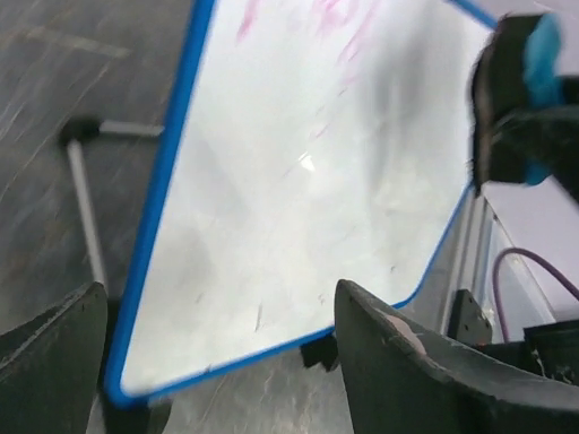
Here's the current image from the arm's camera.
What's the range from the camera to the point at (575, 69)?
A. 32 centimeters
B. 59 centimeters
B. 59 centimeters
camera to the eraser located at (518, 84) distance pls
A. 5 centimeters
B. 20 centimeters
C. 10 centimeters
B. 20 centimeters
Tell me how far into the scene the point at (200, 167) sits, measured from the camera.
A. 18 centimeters
B. 6 centimeters
C. 10 centimeters
A. 18 centimeters
how far is it the eraser located at (518, 84) to the point at (575, 69)
A. 65 centimeters
B. 92 centimeters
C. 46 centimeters
D. 32 centimeters
C. 46 centimeters
Does the gap between the lens and the point at (207, 178) exceed 40 centimeters?
A. Yes
B. No
B. No
Distance of the point at (360, 130) from the lens?
A. 25 centimeters
B. 13 centimeters
A. 25 centimeters
What's the additional depth of the point at (171, 27) compared with the point at (226, 90)?
A. 16 centimeters
B. 9 centimeters
C. 5 centimeters
A. 16 centimeters
